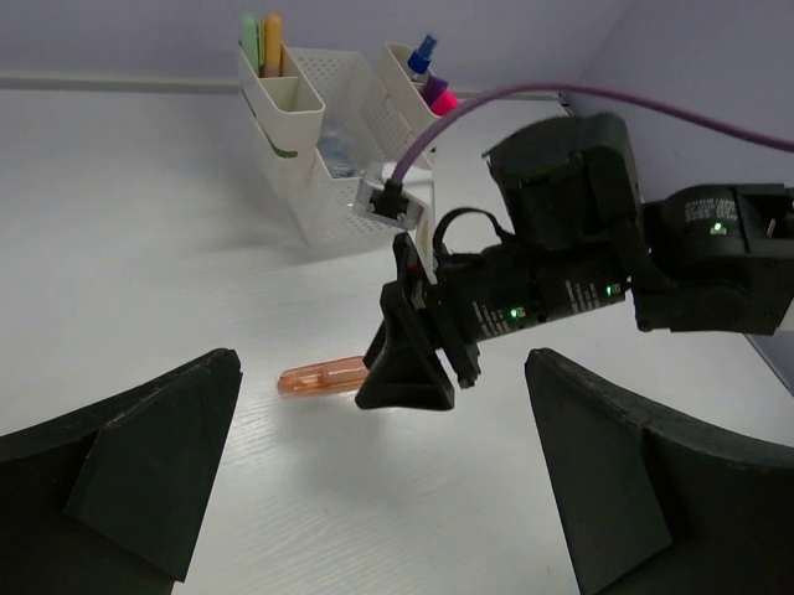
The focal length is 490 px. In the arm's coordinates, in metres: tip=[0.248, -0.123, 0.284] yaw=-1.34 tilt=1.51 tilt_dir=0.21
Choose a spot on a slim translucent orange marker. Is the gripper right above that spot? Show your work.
Slim translucent orange marker: pixel (340, 374)
Where the gripper would land: (271, 529)
Error right in the image ≈ 0.041 m
Error up in the image ≈ 0.129 m
Image right, in the arm's axes = (cos(yaw), sin(yaw)) = (cos(-1.34), sin(-1.34)) = (0.229, -0.973)
Image up, in the arm's axes = (-sin(yaw), cos(yaw)) = (0.973, 0.229)
Move = error right × image right + error up × image up = 0.041 × (0.229, -0.973) + 0.129 × (0.973, 0.229) = (0.135, -0.010) m
Goal = tip + move = (0.248, -0.123) + (0.135, -0.010) = (0.383, -0.133) m
Length of the move = √(0.135² + (-0.010)²) = 0.135 m
Lined up (within 0.02 m)? 0.135 ≥ 0.02, so no
